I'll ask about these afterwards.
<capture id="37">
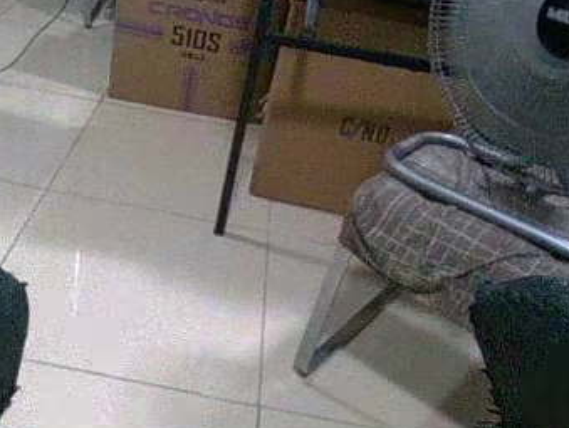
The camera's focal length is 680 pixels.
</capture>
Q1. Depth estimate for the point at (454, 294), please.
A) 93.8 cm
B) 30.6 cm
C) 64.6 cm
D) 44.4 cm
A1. A

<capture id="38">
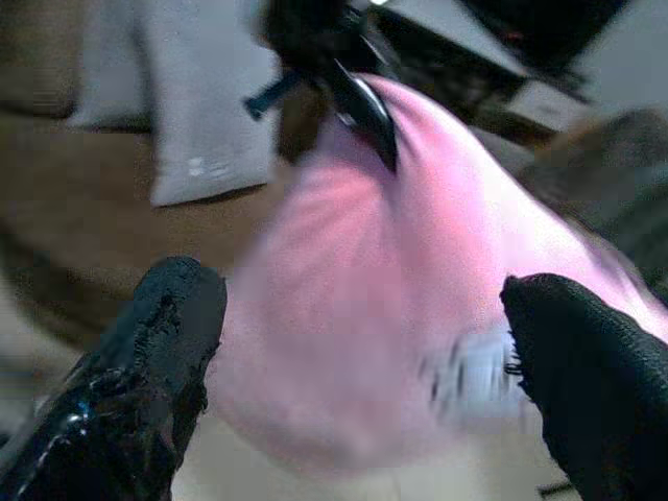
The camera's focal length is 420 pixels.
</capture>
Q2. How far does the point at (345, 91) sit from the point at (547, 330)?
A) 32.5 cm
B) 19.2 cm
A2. B

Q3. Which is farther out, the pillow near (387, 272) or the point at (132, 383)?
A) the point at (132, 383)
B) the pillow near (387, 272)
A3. B

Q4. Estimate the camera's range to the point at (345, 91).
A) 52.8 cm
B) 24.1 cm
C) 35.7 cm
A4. B

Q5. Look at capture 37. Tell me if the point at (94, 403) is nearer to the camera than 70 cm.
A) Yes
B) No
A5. B

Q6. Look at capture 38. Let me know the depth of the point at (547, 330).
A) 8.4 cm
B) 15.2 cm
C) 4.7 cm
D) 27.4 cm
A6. A

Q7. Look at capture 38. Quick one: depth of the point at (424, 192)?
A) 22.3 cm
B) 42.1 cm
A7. A

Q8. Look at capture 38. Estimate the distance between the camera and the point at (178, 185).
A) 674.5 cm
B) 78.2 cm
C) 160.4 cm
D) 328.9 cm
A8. B

